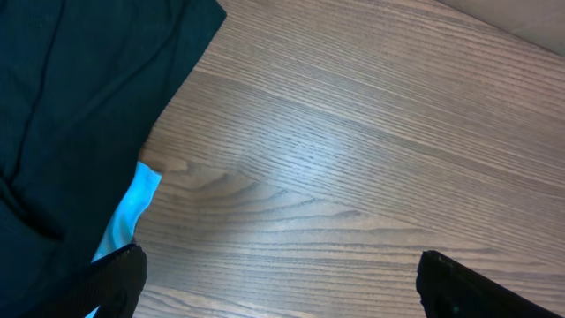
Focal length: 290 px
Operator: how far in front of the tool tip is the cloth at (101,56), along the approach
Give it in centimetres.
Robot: The forward distance from the fingertips along the approach axis to the cloth at (101,56) is 18.9 centimetres.
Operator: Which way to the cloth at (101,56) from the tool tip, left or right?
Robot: Compared with the jaws, the cloth at (101,56) is off to the left.
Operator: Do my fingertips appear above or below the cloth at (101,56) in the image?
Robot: The fingertips appear below the cloth at (101,56) in the image.
